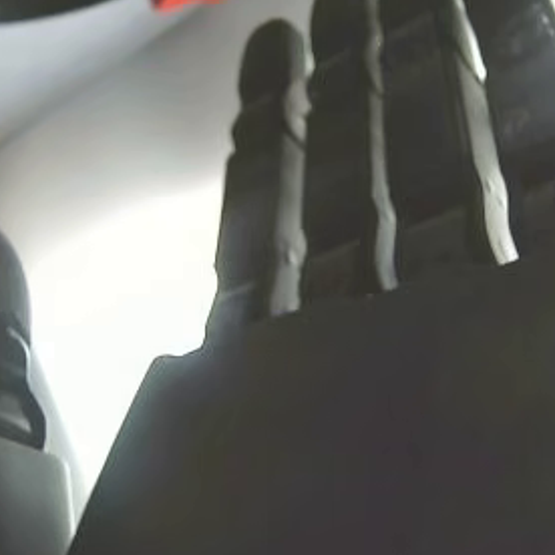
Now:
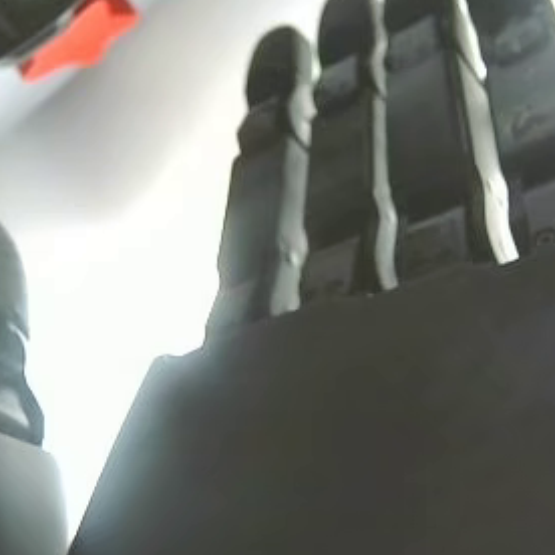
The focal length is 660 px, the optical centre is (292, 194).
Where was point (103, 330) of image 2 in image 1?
[188, 264]
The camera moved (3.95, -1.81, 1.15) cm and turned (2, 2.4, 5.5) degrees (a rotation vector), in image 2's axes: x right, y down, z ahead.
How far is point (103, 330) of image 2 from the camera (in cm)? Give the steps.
Match in image 1: (188, 264)
Lens distortion: small
Corrected for the turn = (188, 264) rotated by (-2, -2.4, -5.5) degrees = (167, 299)
Shift in x = 167 − 103 = 64 px
Pixels from centre = 167 − 292 = -125 px
Depth = (focal length × move right − pixels from centre × move ahead) / shift = (660 × 3.95 − (-125) × 1.15) / 64 = (2607 − (-143.75)) / 64 = 2750.75 / 64 = 43.0 cm
